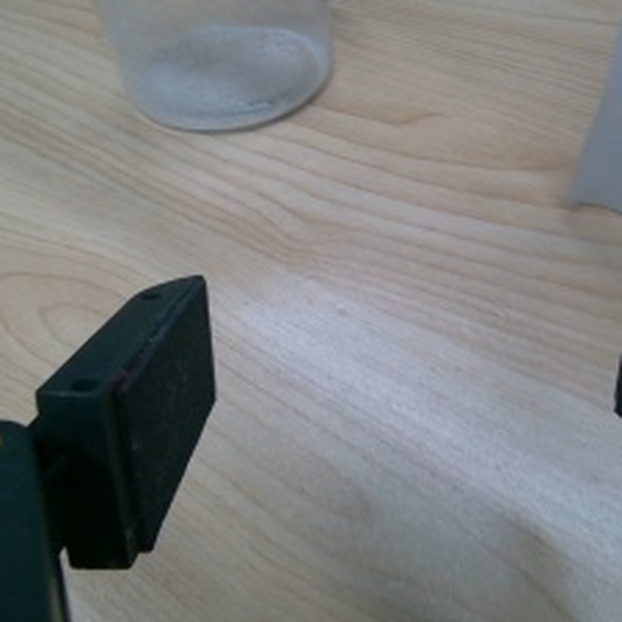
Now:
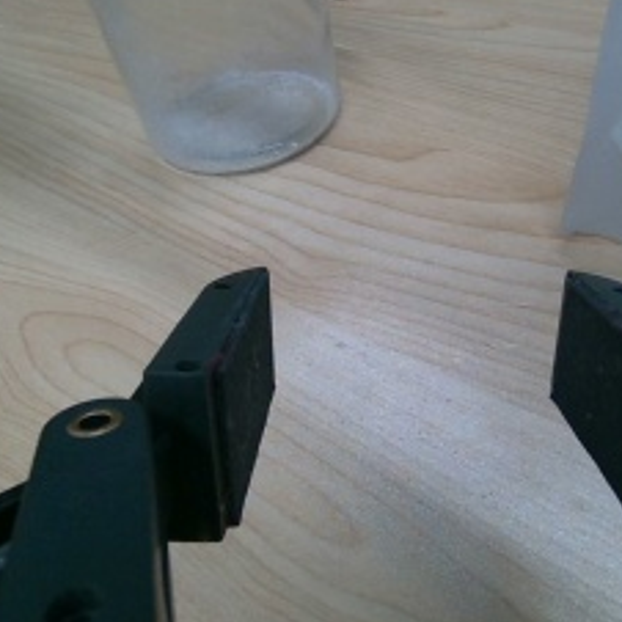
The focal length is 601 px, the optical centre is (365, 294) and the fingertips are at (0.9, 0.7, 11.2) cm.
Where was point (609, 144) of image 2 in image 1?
out of view
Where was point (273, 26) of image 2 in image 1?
out of view
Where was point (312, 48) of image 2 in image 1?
[303, 5]
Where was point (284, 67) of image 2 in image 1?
[273, 23]
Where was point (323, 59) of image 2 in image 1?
[316, 17]
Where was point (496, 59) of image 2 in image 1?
[492, 25]
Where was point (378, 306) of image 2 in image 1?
[379, 273]
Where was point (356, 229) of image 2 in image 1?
[354, 193]
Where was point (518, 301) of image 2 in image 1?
[525, 270]
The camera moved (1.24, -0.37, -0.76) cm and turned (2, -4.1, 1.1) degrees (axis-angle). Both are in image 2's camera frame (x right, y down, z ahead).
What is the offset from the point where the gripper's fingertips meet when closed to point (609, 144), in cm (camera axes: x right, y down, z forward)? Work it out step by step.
In image 1: out of view, so can't triangulate
Depth by eye ≈ 15.6 cm
Right of the camera = (x − centre x) × depth ÷ focal length = (609 − 365) × 15.6 ÷ 601 = 6.3 cm
Down from the camera = (y − centre y) × depth ÷ focal length = (144 − 294) × 15.6 ÷ 601 = -3.9 cm
From the fingertips = (right, down, depth) − fingertips = (6.3, -3.9, 15.6) − (0.9, 0.7, 11.2) = (5.4, -4.6, 4.4) cm
Between the fingers? no
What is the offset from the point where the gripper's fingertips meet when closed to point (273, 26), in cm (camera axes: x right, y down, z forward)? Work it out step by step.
In image 1: out of view, so can't triangulate
Depth by eye ≈ 18.7 cm
Right of the camera = (x − centre x) × depth ÷ focal length = (273 − 365) × 18.7 ÷ 601 = -2.9 cm
Down from the camera = (y − centre y) × depth ÷ focal length = (26 − 294) × 18.7 ÷ 601 = -8.3 cm
From the fingertips = (right, down, depth) − fingertips = (-2.9, -8.3, 18.7) − (0.9, 0.7, 11.2) = (-3.8, -9.0, 7.5) cm
Between the fingers? no
